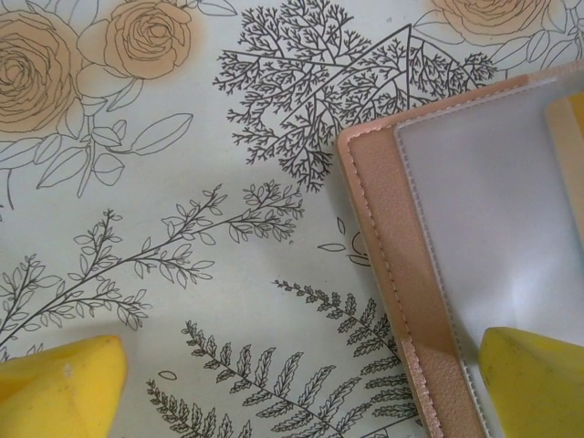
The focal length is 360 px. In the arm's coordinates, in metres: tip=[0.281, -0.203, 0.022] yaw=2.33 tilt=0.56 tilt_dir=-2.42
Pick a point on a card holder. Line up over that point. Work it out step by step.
Card holder: pixel (461, 203)
Spot straight below the gripper: (301, 342)
Gap right in the picture ≈ 0.046 m
Gap up in the picture ≈ 0.039 m
Picture right, in the arm's axes = (cos(yaw), sin(yaw)) = (cos(2.33), sin(2.33)) = (-0.688, 0.725)
Picture up, in the arm's axes = (-sin(yaw), cos(yaw)) = (-0.725, -0.688)
Move = gap right × picture right + gap up × picture up = 0.046 × (-0.688, 0.725) + 0.039 × (-0.725, -0.688) = (-0.060, 0.007) m
New position = tip + move = (0.281, -0.203) + (-0.060, 0.007) = (0.221, -0.196) m
Length of the move = √((-0.060)² + 0.007²) = 0.060 m
Lined up before moving (within 0.02 m)? 0.060 ≥ 0.02, so no
